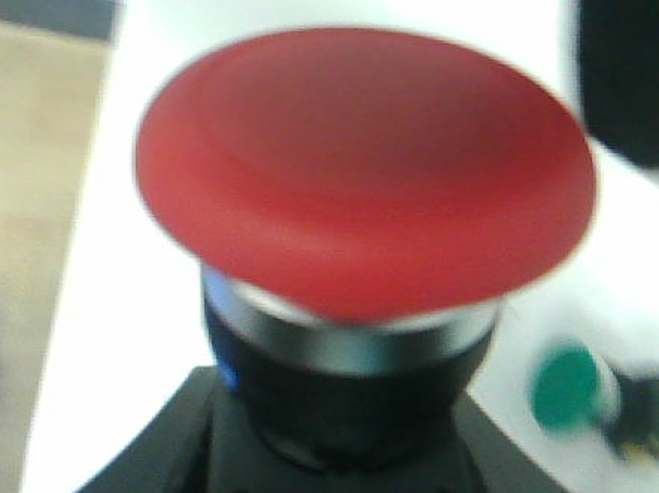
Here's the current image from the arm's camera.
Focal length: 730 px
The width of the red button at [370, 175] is 49 millimeters.
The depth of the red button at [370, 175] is 72 millimeters.
